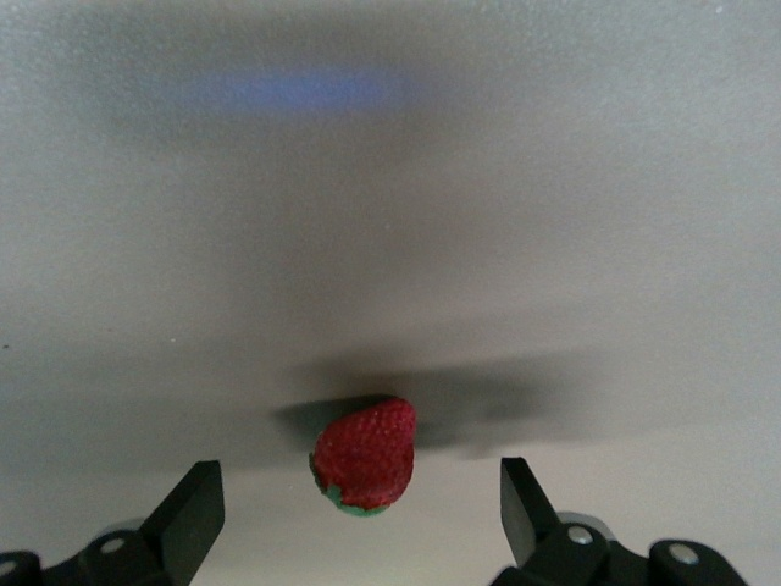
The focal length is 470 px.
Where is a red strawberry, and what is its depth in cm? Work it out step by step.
Pixel: (361, 458)
Edges: (318, 481), (413, 443)
Size in the image = √((413 − 318)² + (481 − 443)²) = 102 px
True size ≈ 3.3 cm
Distance from the camera = focal length × true size / size in the image = 470 × 3.3 / 102 = 15.2 cm
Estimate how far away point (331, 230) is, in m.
0.13
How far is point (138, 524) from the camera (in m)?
0.20
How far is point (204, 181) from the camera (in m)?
0.12
